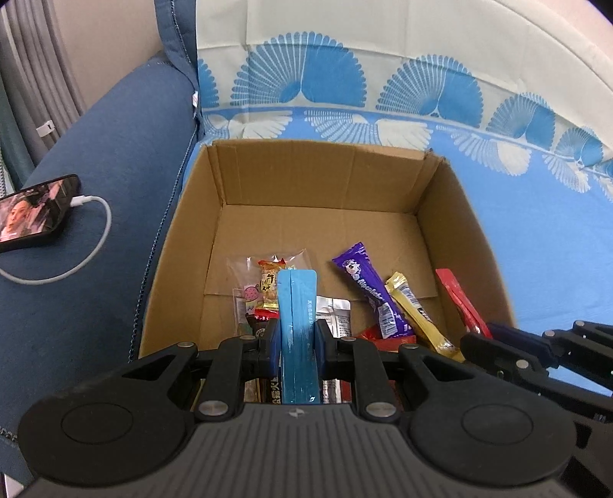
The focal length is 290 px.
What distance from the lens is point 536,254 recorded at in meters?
0.375

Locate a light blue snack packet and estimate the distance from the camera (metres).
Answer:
[297,307], 0.160 metres

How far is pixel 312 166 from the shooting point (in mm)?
321

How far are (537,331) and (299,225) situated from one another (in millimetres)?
387

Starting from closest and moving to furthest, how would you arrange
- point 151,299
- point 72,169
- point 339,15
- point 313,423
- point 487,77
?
point 313,423 → point 151,299 → point 72,169 → point 339,15 → point 487,77

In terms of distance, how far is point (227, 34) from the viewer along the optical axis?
404mm

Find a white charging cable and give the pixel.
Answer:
(97, 249)

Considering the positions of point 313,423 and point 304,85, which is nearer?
point 313,423

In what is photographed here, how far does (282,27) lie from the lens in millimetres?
409

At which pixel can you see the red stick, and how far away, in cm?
(458, 303), 16.1 cm

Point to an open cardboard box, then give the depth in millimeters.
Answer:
(318, 180), 339 millimeters

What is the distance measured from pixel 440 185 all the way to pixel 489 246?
115mm

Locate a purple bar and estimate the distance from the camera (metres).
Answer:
[368,291], 0.285 metres

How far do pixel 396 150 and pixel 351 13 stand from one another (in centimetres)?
35.2

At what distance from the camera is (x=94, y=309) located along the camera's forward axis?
0.666 feet

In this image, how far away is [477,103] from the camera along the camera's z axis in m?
0.506

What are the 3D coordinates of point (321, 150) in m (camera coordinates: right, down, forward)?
(0.025, -0.117, 0.303)

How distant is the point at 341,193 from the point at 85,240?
11.60 inches

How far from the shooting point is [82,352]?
179mm

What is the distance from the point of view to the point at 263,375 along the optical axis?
96mm

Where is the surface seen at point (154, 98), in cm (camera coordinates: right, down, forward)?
(-23.2, -25.2, 36.3)

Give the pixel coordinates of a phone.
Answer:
(33, 213)

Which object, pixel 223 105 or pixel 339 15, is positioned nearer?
pixel 339 15
